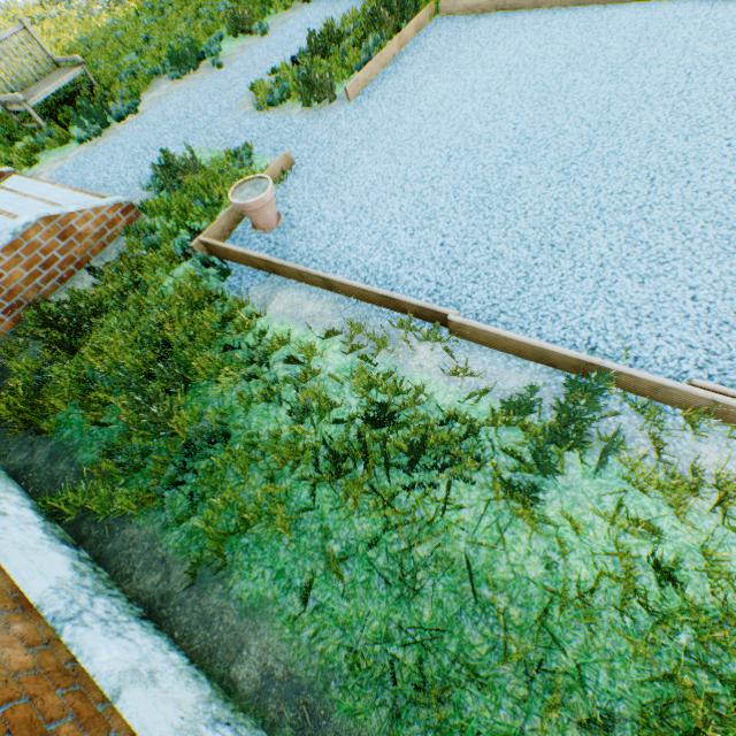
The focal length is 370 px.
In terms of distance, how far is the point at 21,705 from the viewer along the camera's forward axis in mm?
1556

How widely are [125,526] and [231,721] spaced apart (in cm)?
161

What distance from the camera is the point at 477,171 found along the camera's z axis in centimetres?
400

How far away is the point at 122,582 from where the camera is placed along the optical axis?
266cm

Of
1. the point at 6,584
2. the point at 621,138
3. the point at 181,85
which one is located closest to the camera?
the point at 6,584

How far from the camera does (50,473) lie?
129 inches

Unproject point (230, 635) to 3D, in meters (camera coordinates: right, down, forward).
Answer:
(-0.88, 1.71, 2.36)

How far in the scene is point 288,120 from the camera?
5.97 meters

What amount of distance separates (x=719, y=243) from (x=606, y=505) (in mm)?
2348

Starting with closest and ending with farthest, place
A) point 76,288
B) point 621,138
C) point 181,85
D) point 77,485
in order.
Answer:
1. point 77,485
2. point 621,138
3. point 76,288
4. point 181,85

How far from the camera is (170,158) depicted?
5117 millimetres

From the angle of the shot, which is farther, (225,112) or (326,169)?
(225,112)

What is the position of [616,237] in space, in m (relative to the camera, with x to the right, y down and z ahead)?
(2.14, -1.12, 3.17)

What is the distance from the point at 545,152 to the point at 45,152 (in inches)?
362

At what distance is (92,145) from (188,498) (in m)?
7.77

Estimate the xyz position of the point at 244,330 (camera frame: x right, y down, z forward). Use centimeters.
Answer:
(-122, -37, 362)

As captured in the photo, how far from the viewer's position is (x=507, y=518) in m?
2.40

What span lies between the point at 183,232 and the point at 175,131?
306 cm

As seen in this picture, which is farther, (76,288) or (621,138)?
(76,288)

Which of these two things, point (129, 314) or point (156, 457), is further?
point (129, 314)

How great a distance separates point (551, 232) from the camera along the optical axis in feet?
11.0

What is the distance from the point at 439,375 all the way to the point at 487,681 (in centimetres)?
193

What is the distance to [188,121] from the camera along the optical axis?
662 cm
